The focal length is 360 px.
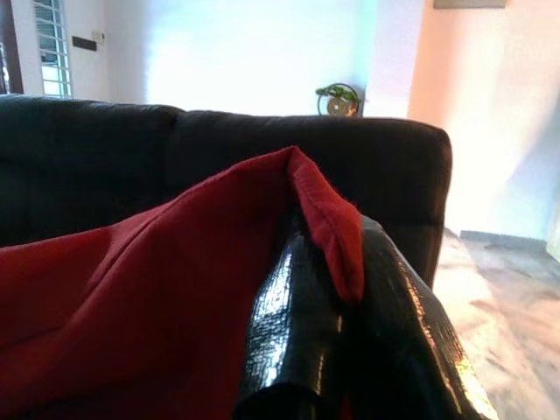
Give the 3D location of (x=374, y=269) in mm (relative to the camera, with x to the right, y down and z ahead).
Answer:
(16, 11, 60)

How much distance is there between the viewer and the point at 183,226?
0.276 ft

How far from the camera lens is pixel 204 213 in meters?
0.09

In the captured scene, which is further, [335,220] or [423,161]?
[423,161]

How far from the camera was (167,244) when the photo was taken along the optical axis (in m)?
0.08

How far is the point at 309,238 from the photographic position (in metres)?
0.06

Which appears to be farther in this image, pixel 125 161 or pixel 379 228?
pixel 125 161

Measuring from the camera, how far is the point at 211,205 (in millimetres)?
86

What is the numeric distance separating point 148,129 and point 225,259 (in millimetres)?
898

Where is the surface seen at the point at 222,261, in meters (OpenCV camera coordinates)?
(-0.014, 0.013, 0.085)

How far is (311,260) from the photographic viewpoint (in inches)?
2.39

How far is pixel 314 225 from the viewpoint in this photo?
6.5 cm

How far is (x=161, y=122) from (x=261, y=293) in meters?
0.92

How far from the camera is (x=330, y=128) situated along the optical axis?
33.30 inches

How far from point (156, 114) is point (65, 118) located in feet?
0.86

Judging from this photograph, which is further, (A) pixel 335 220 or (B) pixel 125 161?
(B) pixel 125 161

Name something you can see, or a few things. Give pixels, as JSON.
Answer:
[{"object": "small plant", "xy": [337, 98]}]

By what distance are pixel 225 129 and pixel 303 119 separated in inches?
7.54
